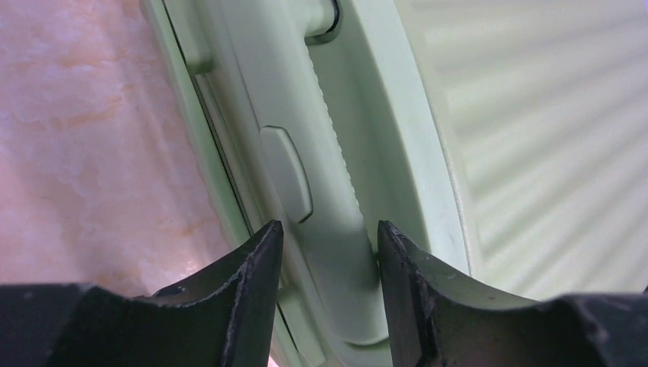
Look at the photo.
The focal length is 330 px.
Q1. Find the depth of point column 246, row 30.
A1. Looks like 12 cm.

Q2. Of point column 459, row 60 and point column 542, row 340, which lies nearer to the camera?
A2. The closer one is point column 542, row 340.

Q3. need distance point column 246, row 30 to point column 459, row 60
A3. I get 10 cm.

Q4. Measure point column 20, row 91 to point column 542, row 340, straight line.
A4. Roughly 37 cm.

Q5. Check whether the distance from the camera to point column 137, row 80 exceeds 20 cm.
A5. Yes

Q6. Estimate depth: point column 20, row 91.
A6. It's 27 cm away.

